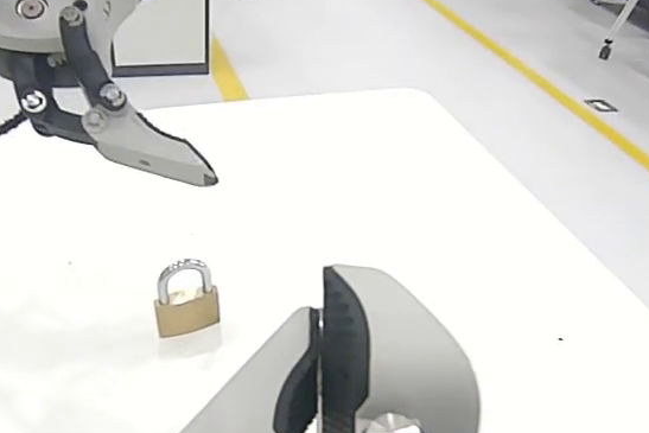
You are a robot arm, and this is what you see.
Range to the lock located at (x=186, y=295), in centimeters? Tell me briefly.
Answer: Seen from the camera, the lock located at (x=186, y=295) lies at a depth of 39.3 centimeters.
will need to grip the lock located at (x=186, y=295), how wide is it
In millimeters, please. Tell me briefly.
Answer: In reality, the lock located at (x=186, y=295) is 44 millimeters wide.
